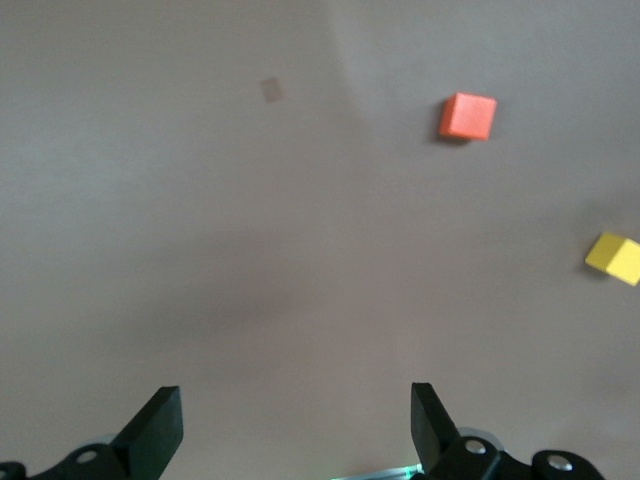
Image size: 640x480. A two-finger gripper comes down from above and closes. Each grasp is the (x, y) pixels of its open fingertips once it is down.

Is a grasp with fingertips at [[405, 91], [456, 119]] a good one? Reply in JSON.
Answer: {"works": false, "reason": "finger_hits_object"}

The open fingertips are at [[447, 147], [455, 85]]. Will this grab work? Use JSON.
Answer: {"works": true}

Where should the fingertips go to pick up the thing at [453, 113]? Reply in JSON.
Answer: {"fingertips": [[436, 100], [486, 142]]}

